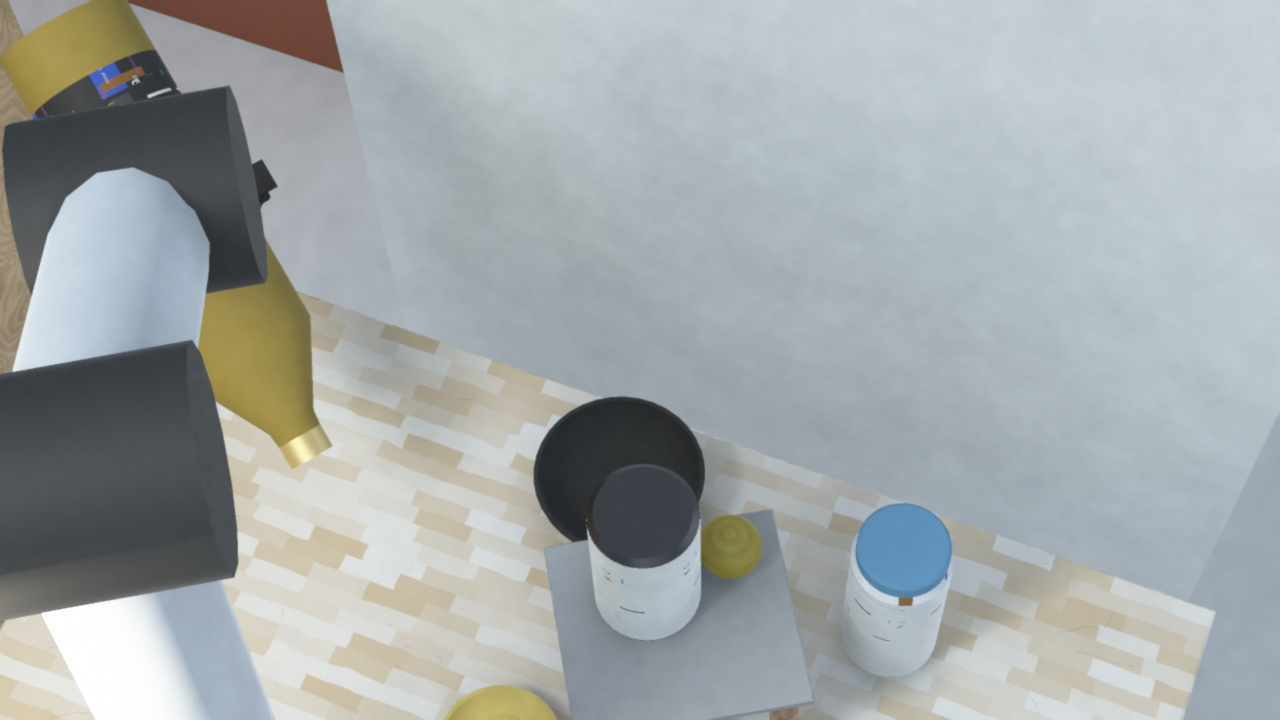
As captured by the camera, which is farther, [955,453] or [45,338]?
[955,453]

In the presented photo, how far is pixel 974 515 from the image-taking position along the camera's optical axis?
6.833 ft

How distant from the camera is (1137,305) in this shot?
1.683 m

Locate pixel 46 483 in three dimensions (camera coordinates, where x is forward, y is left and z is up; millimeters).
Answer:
(893, 231, -48)

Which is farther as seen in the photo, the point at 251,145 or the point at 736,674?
the point at 251,145

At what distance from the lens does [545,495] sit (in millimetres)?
1558

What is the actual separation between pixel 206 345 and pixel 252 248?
1.066 feet

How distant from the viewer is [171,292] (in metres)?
1.017

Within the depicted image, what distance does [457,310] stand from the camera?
84.17 inches

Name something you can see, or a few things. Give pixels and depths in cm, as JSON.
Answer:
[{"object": "ball", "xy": [730, 546], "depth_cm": 140.2}]

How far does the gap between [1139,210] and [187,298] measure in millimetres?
780

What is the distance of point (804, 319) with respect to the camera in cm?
189.5

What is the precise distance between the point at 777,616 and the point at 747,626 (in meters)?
0.020

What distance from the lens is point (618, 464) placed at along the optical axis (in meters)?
1.589

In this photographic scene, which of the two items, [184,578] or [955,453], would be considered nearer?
[184,578]

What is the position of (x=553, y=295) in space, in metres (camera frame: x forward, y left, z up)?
(2.035, 0.077, 0.057)

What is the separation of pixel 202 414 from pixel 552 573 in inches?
20.81

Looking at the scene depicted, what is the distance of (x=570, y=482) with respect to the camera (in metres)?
1.581
